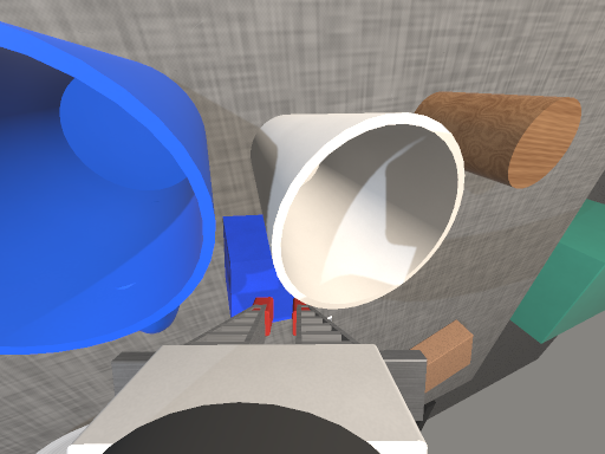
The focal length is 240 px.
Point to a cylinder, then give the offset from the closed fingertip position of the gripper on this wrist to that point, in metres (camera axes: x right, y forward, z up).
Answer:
[507, 131], offset (0.127, -0.010, 0.103)

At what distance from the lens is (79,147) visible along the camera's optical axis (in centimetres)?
13.0

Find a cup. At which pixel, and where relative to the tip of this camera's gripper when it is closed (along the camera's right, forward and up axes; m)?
[355, 200], offset (0.044, 0.003, 0.065)

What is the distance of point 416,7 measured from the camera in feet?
0.52

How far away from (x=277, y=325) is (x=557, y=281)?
1.39m

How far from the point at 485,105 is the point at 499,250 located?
29.8 centimetres

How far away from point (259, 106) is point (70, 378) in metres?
0.28

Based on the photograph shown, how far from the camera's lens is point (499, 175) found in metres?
0.15

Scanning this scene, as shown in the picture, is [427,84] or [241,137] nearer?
[241,137]

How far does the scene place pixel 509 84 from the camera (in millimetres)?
215

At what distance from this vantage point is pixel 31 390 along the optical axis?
0.20 metres

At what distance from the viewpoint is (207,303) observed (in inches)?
8.61

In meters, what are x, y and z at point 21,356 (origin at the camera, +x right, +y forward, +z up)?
(-0.213, 0.182, -0.098)

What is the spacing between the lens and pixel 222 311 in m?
0.23

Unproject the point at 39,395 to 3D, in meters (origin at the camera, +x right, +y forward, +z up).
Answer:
(-0.225, 0.205, -0.144)

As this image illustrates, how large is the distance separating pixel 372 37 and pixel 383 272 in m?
0.15

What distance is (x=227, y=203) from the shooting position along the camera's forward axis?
0.18 m

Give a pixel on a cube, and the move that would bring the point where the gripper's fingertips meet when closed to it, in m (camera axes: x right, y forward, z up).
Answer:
[252, 267], offset (-0.018, -0.003, 0.025)

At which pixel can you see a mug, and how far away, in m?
(95,195), 0.124 m

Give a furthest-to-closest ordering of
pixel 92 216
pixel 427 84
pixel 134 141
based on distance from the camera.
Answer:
1. pixel 427 84
2. pixel 134 141
3. pixel 92 216

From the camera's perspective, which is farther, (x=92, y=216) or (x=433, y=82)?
(x=433, y=82)
